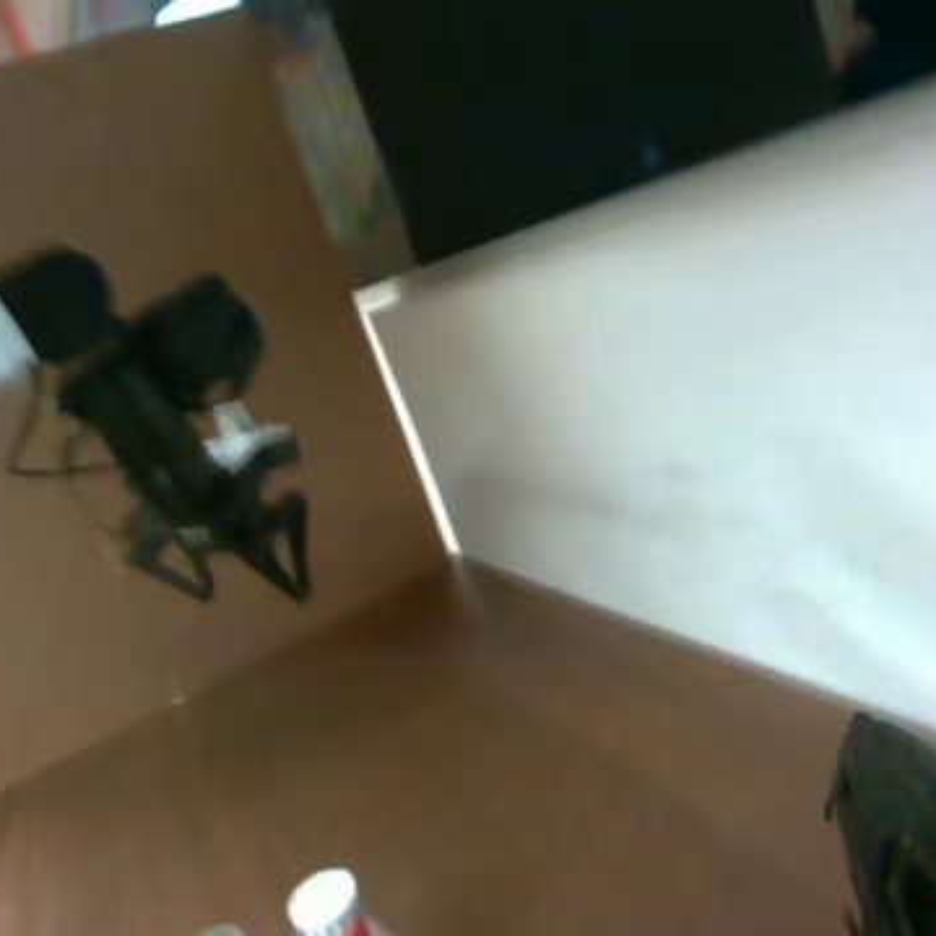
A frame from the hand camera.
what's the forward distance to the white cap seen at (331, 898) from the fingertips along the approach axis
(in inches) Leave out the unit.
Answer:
8.1
